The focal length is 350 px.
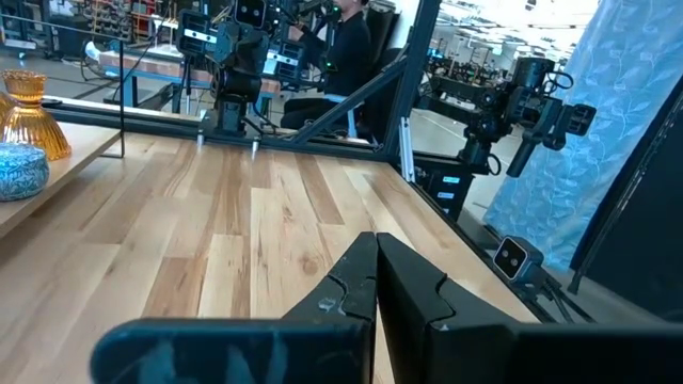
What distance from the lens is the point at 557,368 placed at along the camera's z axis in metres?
0.035

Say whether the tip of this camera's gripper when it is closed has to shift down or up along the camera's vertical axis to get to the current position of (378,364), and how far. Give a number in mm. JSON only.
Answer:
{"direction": "down", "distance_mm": 126}

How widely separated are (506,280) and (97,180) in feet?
1.837

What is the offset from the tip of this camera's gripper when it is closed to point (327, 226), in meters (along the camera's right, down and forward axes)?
(-0.034, 0.026, 0.377)

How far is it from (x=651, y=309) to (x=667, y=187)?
2.170 feet

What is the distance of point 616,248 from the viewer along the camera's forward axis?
78.34 inches

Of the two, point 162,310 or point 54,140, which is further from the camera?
point 54,140

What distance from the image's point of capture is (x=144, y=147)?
60.2cm

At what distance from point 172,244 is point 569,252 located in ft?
7.980

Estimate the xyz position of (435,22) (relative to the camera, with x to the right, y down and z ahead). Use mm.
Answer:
(190, -355, 710)

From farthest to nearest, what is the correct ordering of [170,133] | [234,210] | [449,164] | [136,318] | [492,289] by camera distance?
[449,164]
[170,133]
[234,210]
[492,289]
[136,318]

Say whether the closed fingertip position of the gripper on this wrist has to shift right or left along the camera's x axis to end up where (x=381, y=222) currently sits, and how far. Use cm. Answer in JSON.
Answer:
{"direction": "right", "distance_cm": 4.8}

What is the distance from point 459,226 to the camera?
1.886 ft

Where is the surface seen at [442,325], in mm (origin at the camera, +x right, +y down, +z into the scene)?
(16, 21, 56)

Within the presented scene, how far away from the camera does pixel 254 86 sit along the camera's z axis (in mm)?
675

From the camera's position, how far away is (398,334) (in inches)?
3.04

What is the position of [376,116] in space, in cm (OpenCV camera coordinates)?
(8.3, -19.9, 88.3)

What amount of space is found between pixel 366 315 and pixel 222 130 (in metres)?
0.707

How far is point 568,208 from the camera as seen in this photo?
82.78 inches

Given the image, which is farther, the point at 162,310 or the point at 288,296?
the point at 288,296

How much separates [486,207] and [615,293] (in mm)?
886

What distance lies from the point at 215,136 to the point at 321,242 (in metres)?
0.387

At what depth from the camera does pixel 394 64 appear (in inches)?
29.13

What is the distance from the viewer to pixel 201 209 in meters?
0.459

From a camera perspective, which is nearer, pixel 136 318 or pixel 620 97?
pixel 136 318

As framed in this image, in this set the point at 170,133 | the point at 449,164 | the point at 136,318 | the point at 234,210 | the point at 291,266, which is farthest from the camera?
the point at 449,164

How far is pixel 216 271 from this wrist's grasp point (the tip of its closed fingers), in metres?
0.292
